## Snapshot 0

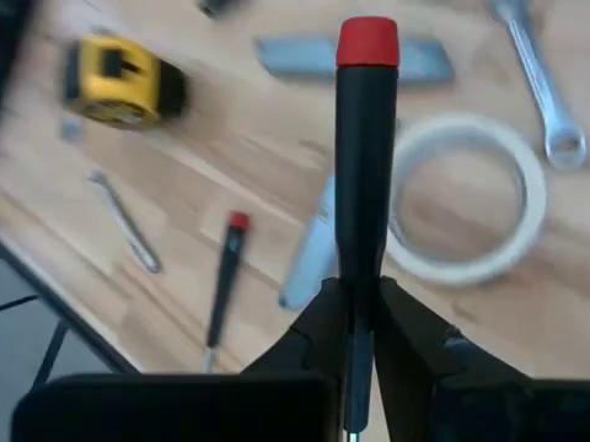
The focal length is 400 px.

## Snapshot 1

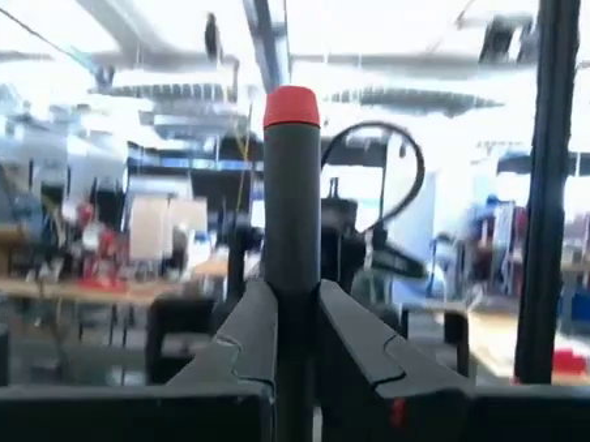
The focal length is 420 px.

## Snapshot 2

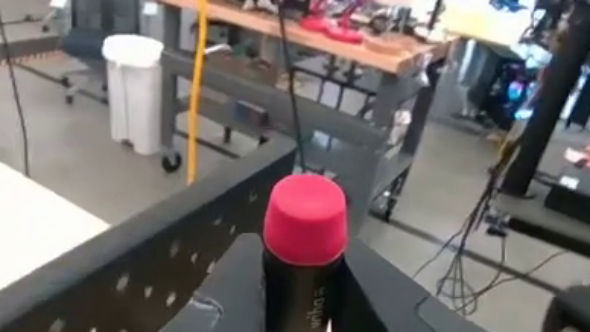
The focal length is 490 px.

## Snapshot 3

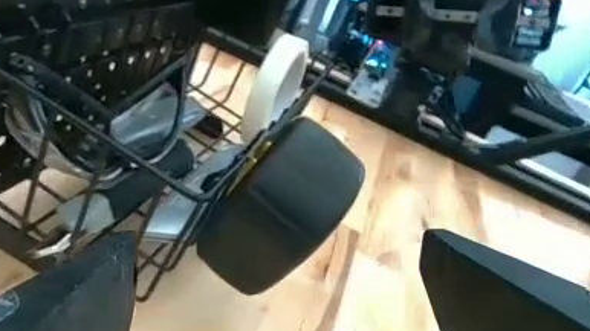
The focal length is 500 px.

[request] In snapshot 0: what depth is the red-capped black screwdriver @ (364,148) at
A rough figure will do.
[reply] 0.09 metres
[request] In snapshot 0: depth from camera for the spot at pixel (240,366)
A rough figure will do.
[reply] 0.31 metres
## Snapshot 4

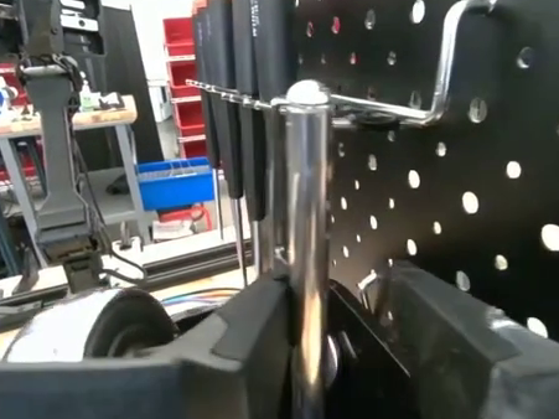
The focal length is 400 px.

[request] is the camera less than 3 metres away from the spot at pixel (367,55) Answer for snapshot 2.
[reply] Yes
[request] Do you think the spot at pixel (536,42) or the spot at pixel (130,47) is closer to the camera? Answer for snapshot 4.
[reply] The spot at pixel (536,42)
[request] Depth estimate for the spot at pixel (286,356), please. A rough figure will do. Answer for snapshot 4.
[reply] 0.10 metres
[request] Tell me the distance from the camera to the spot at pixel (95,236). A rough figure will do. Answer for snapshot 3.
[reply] 0.27 metres
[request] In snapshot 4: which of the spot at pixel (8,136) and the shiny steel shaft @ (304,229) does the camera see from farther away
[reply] The spot at pixel (8,136)
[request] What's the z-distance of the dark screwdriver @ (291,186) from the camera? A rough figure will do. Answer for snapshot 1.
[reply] 0.10 metres
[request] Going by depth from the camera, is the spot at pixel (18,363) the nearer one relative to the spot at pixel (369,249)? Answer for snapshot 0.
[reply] No
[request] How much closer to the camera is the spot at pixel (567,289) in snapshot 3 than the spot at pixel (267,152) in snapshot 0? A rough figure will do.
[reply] 0.23 metres
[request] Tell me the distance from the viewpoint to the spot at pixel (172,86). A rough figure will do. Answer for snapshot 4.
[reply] 3.34 metres
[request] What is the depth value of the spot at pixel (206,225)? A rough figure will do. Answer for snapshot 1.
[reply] 2.52 metres
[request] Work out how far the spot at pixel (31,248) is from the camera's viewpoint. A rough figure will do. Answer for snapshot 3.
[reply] 0.26 metres
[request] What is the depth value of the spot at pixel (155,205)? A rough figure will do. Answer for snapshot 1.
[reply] 2.10 metres
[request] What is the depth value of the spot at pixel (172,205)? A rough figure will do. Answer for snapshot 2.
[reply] 0.17 metres
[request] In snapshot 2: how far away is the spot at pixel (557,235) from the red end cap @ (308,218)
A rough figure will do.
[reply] 0.97 metres
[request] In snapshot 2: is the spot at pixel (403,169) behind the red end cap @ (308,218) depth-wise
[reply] Yes
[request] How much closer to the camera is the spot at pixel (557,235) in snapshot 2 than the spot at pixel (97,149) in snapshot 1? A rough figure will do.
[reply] 4.16 metres
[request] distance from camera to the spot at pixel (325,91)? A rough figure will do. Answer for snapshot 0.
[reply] 0.30 metres
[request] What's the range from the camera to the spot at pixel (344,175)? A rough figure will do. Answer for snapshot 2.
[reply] 2.37 metres
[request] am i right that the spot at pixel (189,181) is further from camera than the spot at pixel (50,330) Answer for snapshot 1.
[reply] Yes
